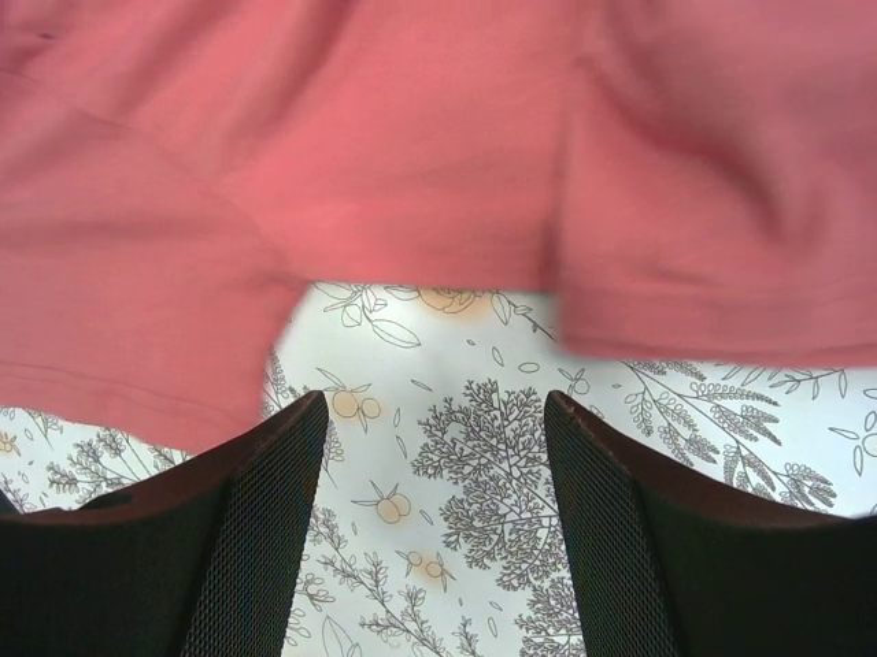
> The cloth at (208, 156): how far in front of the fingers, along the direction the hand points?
11.0 cm.
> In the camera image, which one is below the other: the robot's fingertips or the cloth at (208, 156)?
The robot's fingertips.
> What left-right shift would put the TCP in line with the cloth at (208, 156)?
9.1 cm to the left.
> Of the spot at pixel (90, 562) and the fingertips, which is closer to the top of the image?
The fingertips.
